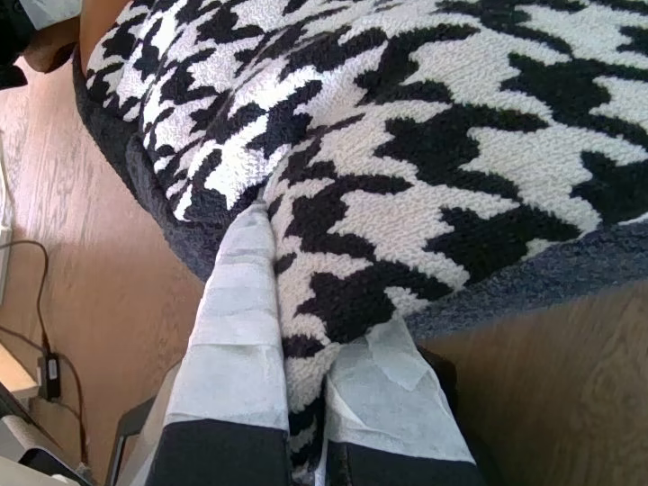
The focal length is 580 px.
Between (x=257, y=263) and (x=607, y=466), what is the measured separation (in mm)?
538

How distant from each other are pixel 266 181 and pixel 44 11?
225 millimetres

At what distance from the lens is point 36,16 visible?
29.2 cm

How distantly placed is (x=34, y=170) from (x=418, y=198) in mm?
1394

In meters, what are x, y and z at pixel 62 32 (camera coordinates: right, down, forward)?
(-0.143, -0.115, 0.301)

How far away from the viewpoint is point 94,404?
3.571 ft

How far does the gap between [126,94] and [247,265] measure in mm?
137

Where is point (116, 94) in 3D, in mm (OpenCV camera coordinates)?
(-83, -59, 224)

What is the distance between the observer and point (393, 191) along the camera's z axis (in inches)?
4.44

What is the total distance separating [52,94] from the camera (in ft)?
4.160

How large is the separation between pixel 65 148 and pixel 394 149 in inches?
49.84

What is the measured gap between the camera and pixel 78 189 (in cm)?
118.1

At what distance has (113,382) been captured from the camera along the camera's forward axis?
105.9 cm

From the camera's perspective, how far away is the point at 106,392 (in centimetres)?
106.8

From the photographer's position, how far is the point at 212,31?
0.201 meters

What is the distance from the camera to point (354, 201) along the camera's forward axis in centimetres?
11.5

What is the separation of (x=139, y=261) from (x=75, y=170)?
1.011 feet

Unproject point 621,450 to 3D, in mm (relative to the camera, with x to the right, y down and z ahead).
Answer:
(255, 181, 542)
